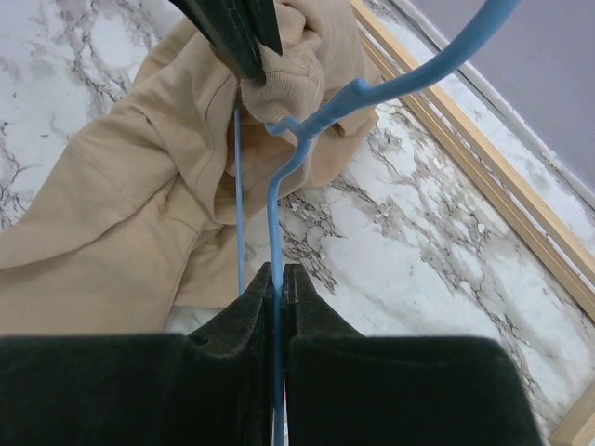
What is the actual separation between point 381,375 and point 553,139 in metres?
0.558

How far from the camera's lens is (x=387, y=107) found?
43.4 cm

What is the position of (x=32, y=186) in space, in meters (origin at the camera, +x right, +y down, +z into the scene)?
(-0.234, -0.034, 0.317)

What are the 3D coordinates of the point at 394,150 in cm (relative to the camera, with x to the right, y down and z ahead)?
(10.8, -8.3, 41.2)

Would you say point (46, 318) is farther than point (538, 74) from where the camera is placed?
No

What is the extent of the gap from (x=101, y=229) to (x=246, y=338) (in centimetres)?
25.2

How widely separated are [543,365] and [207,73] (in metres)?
0.392

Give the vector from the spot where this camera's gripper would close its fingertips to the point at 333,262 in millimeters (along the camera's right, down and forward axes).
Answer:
(39, 17, 195)

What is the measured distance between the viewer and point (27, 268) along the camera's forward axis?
0.282 metres

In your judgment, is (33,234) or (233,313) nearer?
(233,313)

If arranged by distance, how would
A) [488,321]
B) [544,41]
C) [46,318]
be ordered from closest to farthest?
1. [46,318]
2. [488,321]
3. [544,41]

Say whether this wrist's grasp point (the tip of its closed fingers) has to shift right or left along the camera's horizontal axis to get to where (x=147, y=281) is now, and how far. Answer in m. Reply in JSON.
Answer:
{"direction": "left", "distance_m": 0.112}

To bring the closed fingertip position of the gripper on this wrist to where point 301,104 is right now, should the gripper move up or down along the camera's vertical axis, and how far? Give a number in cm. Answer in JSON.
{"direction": "up", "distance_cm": 6.0}

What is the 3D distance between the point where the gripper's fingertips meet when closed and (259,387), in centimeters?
8.7

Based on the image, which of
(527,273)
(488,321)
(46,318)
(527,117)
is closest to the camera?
(46,318)

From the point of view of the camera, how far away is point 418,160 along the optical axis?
414mm

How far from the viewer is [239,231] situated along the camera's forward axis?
1.001 ft

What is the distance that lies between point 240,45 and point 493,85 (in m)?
0.502

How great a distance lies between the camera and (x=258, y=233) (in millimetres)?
341

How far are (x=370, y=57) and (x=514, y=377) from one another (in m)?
0.474

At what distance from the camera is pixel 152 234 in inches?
11.34

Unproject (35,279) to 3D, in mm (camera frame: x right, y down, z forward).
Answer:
(-206, 43, 283)

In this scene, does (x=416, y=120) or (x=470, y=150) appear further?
(x=416, y=120)

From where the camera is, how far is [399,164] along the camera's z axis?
40.6 centimetres

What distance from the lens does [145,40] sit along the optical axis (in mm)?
404

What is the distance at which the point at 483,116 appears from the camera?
18.29 inches

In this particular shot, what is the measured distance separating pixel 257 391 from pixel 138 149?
11.02 inches
